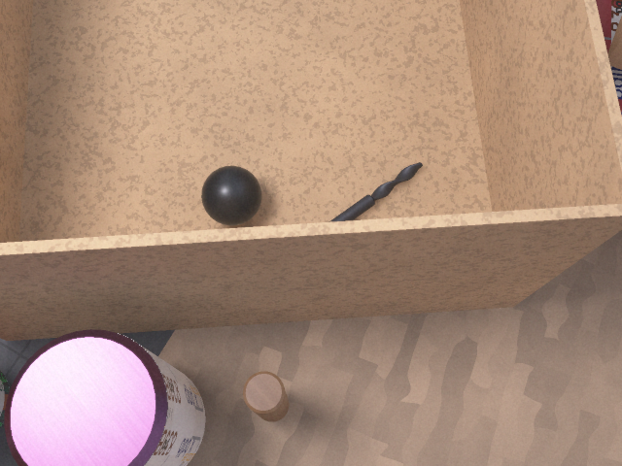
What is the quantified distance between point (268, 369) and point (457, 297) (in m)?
0.12

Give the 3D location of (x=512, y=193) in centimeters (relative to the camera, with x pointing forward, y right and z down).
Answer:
(39.2, 11.3, -2.2)

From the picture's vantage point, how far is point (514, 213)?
0.26 metres

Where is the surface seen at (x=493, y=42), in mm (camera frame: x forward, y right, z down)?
(410, 107, -112)

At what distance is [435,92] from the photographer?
45.9cm

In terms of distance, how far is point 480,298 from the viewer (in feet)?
1.27

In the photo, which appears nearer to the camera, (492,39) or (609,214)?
(609,214)

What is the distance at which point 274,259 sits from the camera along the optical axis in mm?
282

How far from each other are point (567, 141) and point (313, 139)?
7.01 inches

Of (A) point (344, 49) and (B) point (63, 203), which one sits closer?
(B) point (63, 203)

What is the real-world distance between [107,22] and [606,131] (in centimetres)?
33.9

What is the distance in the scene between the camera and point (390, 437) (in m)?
0.40

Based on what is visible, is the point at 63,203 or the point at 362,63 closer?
the point at 63,203

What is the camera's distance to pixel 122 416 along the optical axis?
28.1 centimetres

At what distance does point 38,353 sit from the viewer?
29.0 centimetres

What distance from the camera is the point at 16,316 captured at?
348 millimetres

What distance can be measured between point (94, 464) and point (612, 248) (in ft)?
1.06
